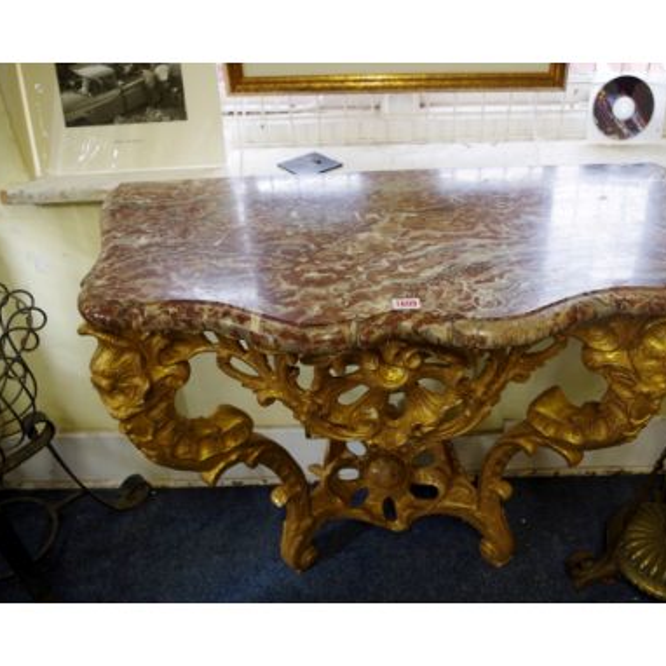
Input: what's the gap in depth from the marble table top at (x=398, y=253) to the spot at pixel (x=67, y=79)
Give it in meters. Format: JSON
Output: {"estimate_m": 0.29}
Input: Distance of the framed black and white photograph at (x=117, y=115) from the lens? Give it in meters. Format: JSON
Output: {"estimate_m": 1.86}
Input: For this image, determine the depth of the spot at pixel (x=415, y=135). Give it in meters. Format: JSON
Output: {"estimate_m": 2.01}
Input: Is the round wall disc at (x=623, y=107) or is the spot at pixel (x=342, y=234) the farther one from the camera? Format: JSON
Output: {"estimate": "round wall disc at (x=623, y=107)"}
Input: What is the true 3D distance from the framed black and white photograph at (x=117, y=115) to the marble table top at (x=398, y=253)? Give it in meters. Format: JSON
Output: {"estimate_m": 0.70}
